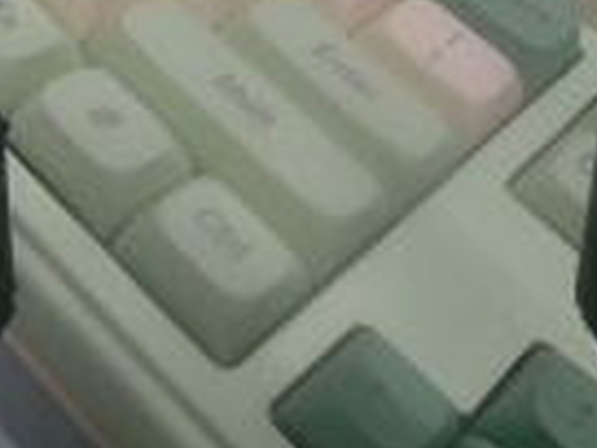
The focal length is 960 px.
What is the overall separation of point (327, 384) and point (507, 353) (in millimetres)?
30

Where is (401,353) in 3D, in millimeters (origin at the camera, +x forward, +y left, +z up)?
(129, -13, -17)

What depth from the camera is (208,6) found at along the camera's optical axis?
0.151 m

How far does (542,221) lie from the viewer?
6.01 inches

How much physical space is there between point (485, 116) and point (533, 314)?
0.033 meters

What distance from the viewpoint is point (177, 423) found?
0.394 feet

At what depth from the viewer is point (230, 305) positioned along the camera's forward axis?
123 mm

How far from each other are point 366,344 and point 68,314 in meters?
0.039

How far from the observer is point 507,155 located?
0.518 ft

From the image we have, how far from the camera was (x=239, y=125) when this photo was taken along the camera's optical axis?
5.39 inches

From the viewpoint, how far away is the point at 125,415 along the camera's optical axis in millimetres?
123

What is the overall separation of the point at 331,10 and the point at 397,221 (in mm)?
40

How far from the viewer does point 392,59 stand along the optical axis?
158mm

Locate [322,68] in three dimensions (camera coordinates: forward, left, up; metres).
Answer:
(0.148, -0.003, 0.024)

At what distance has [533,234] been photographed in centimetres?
15.1

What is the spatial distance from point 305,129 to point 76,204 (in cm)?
3.5

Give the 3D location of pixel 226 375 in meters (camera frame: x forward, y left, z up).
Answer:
(0.124, 0.010, -0.019)
